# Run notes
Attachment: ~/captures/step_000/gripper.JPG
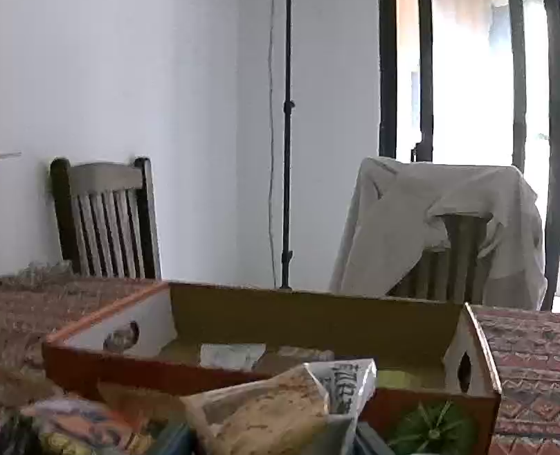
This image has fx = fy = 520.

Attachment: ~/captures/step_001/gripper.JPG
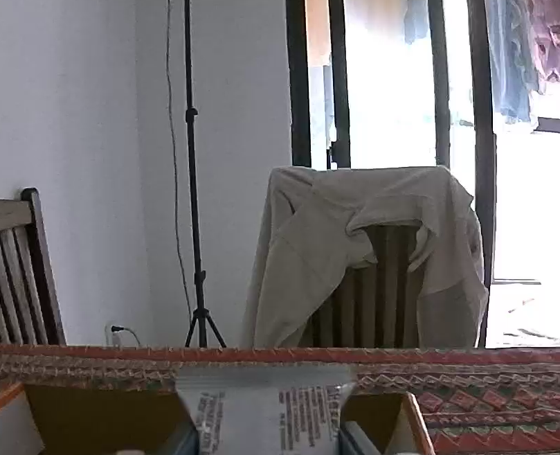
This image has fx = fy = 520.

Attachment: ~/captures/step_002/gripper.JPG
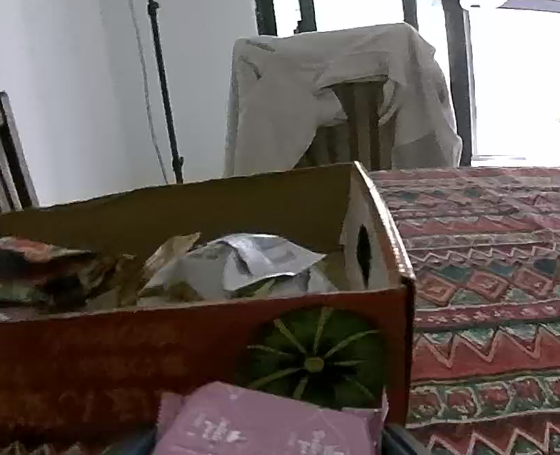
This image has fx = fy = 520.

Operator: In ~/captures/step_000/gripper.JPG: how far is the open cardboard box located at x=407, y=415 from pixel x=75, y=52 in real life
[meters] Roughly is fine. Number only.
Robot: 1.11
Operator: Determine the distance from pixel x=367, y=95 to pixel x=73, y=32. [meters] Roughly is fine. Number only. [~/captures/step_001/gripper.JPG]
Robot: 1.13
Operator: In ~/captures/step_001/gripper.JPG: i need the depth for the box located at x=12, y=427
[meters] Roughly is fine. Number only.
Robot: 0.36
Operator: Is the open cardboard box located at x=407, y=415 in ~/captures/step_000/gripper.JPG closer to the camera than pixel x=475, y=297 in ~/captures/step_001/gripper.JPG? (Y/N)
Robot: Y
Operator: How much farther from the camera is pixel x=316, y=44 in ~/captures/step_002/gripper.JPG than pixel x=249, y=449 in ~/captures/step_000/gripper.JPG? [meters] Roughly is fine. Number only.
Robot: 1.02
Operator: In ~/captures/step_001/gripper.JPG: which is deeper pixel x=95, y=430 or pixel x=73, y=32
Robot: pixel x=73, y=32
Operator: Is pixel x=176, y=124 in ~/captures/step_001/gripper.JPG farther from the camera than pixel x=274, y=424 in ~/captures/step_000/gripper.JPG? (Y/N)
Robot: Y
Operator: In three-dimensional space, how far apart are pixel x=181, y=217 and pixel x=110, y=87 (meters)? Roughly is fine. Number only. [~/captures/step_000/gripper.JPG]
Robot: 0.56
